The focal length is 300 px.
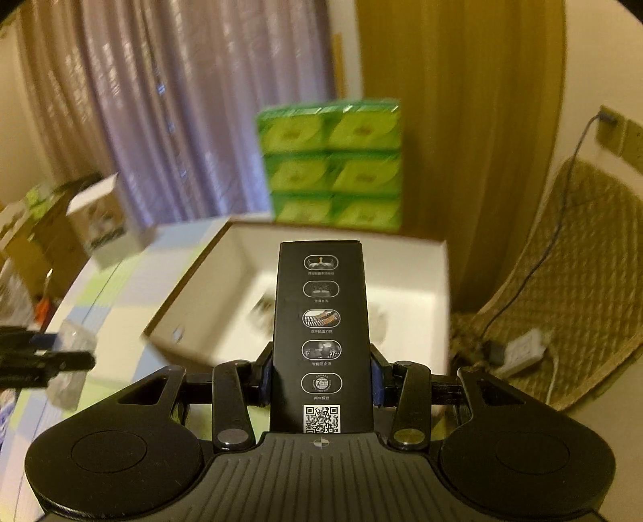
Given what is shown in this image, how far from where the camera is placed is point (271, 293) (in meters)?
0.467

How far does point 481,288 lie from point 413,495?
988 millimetres

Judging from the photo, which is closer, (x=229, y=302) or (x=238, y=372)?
(x=238, y=372)

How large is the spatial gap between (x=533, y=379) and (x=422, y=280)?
50.6cm

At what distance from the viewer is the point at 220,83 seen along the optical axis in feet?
3.832

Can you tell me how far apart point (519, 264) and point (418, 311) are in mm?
467

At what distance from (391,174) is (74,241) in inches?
57.79

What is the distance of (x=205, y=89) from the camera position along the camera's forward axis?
116.4cm

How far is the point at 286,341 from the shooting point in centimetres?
11.9

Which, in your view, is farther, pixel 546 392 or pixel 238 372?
pixel 546 392

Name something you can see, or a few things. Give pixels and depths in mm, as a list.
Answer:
- tall black carton (320, 333): 121 mm

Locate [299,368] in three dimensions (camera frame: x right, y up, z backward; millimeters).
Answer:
(-8, -35, -113)

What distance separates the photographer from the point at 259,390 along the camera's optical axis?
96 millimetres

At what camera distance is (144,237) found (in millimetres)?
701

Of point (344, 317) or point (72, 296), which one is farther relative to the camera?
point (72, 296)

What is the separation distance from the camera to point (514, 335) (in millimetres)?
707

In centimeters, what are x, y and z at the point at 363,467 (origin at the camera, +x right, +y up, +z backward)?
(0.8, -3.6, -4.9)

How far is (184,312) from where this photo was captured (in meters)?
0.390
